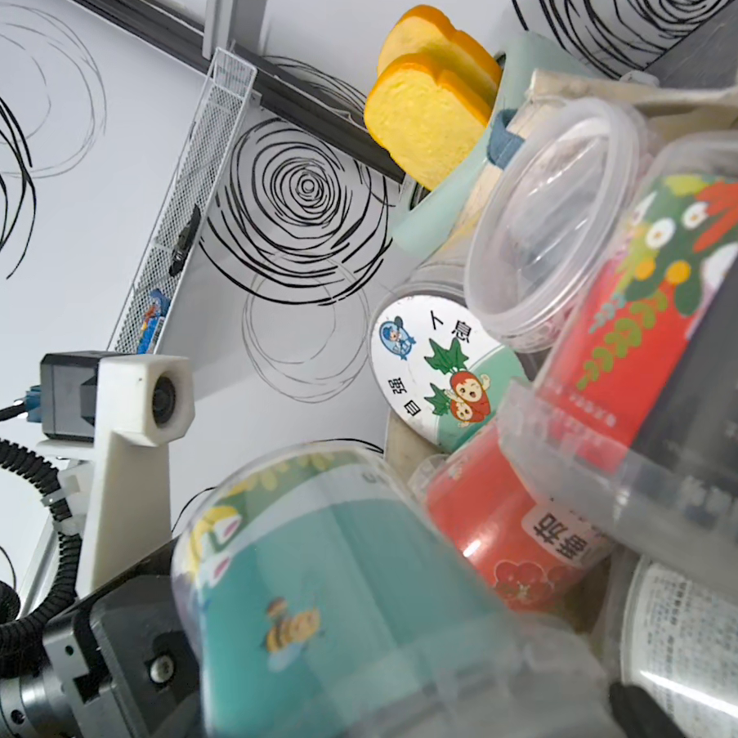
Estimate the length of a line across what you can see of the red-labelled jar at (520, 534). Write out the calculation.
Physical span: about 5.4 cm
Edges: (447, 461), (572, 586)
Span in pixels = sqrt((572 - 447)^2 + (586 - 461)^2) = 177 px
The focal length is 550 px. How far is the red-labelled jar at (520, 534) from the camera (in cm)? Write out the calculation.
Depth = focal length * physical span / span in pixels = 550 * 5.4 / 177 = 16.8 cm
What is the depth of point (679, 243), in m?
0.099
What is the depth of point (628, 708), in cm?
8.5
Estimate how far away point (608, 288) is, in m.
0.109
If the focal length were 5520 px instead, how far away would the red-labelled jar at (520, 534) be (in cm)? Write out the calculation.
Depth = focal length * physical span / span in pixels = 5520 * 5.4 / 177 = 168.4 cm
